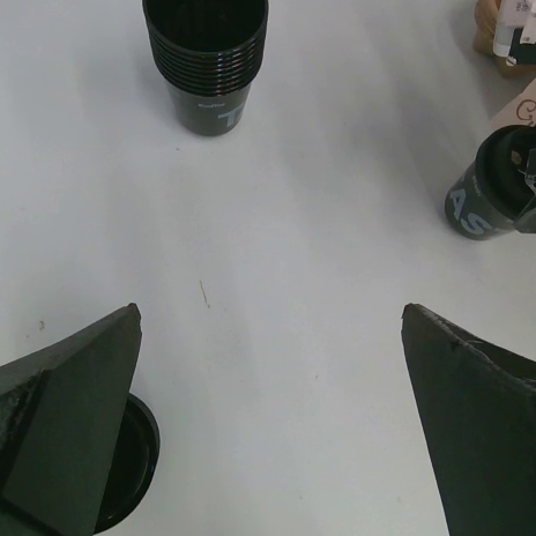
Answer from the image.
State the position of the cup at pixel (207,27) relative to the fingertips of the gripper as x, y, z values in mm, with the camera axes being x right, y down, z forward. (-53, -210, 216)
